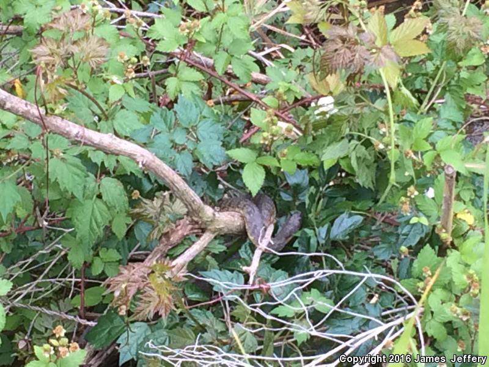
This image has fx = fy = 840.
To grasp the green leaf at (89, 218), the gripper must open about 5.0 centimeters.
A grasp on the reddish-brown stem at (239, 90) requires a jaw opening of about 0.7 centimeters.
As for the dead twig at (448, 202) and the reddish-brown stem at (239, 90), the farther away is the reddish-brown stem.
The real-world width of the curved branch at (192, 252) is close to 1.5 centimeters.
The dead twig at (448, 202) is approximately 1.3 centimeters in width.
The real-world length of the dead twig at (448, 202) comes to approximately 10.0 centimeters.
